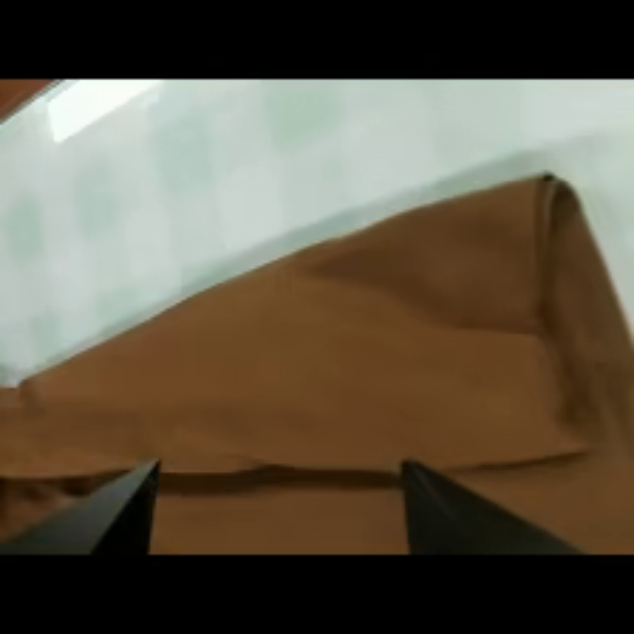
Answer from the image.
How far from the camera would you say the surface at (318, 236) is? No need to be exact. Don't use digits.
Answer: Three hundred twenty-three millimetres.
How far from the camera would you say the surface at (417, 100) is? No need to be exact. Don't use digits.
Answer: Two hundred eighty-five millimetres.
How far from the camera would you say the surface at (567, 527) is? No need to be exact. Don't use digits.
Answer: Two hundred sixty-eight millimetres.
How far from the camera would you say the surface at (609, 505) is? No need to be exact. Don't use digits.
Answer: Two hundred sixty millimetres.
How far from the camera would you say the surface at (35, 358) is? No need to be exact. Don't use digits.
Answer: Four hundred seventy-three millimetres.
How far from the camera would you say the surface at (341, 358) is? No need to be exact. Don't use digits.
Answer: Three hundred six millimetres.
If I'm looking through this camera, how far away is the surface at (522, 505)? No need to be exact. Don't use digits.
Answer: Two hundred seventy-six millimetres.
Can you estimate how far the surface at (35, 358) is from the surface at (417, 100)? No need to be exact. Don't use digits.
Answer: Three hundred twenty-four millimetres.
